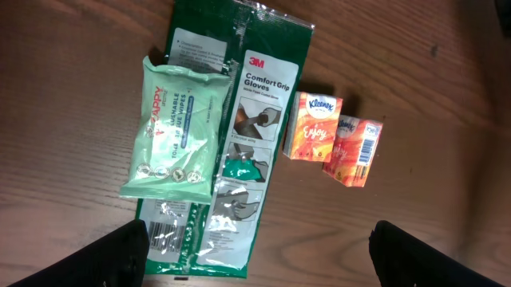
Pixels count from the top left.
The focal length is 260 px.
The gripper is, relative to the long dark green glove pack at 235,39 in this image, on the right.
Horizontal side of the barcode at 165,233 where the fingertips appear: right
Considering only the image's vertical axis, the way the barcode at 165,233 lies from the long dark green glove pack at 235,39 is down.
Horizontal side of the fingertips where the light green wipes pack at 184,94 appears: left
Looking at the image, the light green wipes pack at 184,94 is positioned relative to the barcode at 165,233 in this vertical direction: up.
